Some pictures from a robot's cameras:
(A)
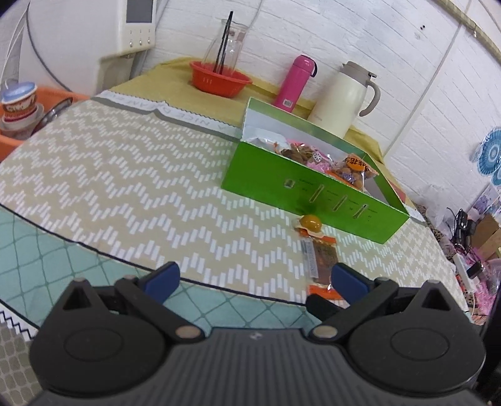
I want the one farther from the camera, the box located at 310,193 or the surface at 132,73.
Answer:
It's the surface at 132,73.
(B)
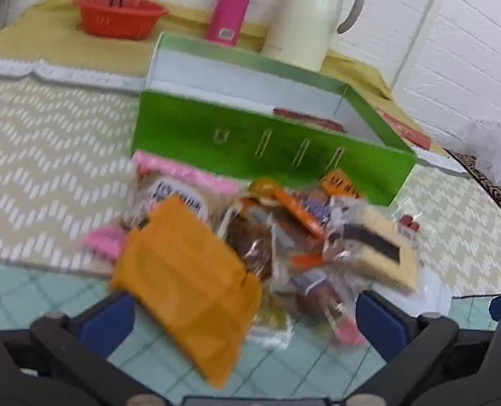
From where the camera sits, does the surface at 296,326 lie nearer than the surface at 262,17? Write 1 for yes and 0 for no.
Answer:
1
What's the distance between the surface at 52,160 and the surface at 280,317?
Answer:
Just about 22.1 cm.
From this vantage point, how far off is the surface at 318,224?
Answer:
It's about 28.9 cm away.
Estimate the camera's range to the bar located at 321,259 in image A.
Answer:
I'd say 25.0 cm.
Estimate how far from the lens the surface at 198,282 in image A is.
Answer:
18.1 cm.
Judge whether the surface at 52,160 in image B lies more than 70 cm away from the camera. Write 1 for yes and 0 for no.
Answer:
0
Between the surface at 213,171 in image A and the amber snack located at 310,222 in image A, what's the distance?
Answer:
The distance is about 14.1 cm.
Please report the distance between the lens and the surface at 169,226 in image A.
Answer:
The depth is 21.1 cm.
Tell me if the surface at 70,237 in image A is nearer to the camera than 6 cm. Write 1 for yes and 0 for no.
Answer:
0
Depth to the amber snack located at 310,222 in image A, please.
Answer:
It's 27.9 cm away.
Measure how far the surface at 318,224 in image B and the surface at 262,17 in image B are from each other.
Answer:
It comes to 64.1 cm.
